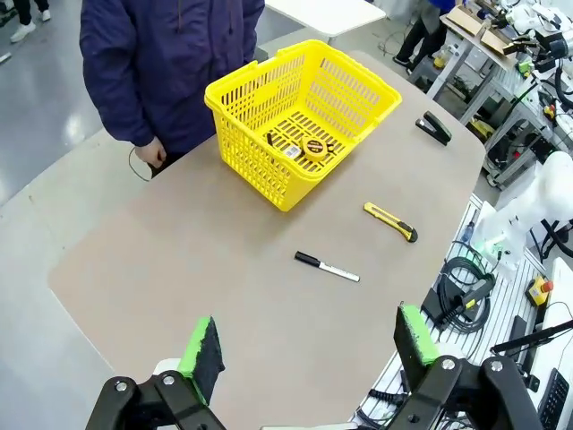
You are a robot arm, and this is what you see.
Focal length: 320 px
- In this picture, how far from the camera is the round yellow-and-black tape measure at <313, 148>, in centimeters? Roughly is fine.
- Roughly 74 centimeters.
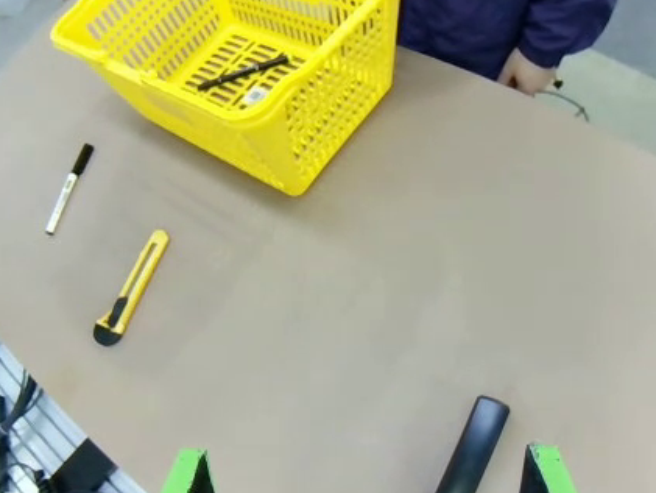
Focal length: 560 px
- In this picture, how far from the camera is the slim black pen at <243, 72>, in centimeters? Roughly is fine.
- Roughly 71 centimeters.
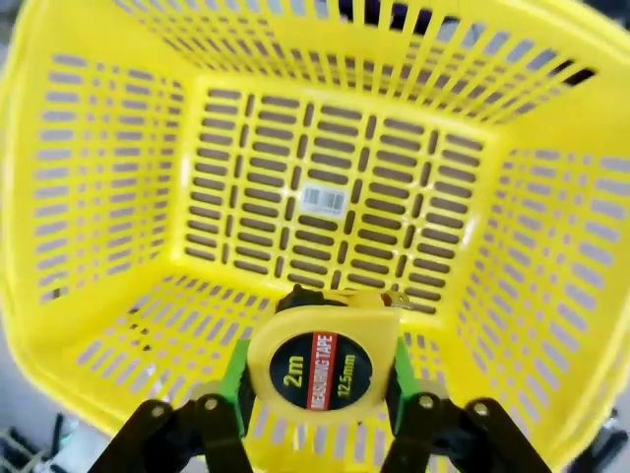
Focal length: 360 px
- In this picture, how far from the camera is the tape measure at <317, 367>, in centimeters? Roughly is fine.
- Roughly 12 centimeters.
